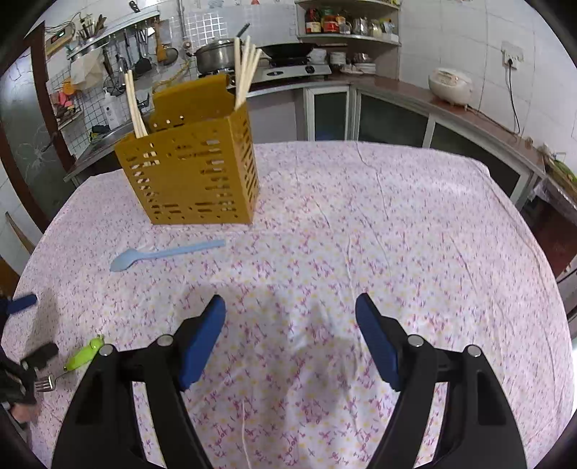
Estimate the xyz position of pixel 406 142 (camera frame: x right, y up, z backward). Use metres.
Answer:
(0.614, 0.493, -0.969)

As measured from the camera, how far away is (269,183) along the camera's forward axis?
312 millimetres

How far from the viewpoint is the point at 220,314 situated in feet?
0.349

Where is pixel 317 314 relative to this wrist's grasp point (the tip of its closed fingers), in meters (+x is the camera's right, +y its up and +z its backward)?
(0.023, -0.030, -0.052)

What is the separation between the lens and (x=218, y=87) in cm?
20.7

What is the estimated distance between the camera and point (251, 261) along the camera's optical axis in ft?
0.732

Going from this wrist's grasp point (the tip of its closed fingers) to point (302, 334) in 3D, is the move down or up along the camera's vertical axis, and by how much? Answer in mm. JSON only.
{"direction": "down", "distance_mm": 44}

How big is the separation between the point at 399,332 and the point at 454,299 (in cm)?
15.4

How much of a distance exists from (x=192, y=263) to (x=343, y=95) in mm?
1260

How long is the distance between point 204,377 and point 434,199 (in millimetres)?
351

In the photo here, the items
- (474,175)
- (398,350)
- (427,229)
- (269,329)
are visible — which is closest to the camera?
(398,350)

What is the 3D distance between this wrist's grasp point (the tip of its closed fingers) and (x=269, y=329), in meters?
0.064

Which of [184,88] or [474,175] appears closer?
[184,88]

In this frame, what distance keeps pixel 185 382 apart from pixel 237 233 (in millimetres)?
199

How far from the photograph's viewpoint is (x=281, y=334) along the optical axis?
17.2 centimetres

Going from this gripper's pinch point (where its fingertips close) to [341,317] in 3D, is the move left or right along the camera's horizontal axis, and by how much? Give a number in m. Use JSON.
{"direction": "right", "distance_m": 0.043}

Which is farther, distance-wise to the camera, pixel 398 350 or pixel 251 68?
pixel 251 68

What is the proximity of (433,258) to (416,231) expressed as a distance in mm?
41

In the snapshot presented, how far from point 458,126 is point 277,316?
0.995 metres

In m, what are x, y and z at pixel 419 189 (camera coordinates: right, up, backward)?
(0.194, 0.071, -0.286)

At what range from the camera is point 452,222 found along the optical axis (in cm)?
23.9

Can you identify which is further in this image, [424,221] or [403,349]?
[424,221]

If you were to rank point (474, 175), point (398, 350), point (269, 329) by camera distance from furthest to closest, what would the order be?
point (474, 175), point (269, 329), point (398, 350)

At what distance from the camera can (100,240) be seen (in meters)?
0.256

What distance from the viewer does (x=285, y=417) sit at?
0.124 metres

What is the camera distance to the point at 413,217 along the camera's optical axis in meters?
0.249

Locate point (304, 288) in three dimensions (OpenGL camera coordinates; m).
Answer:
(0.014, -0.047, -0.200)
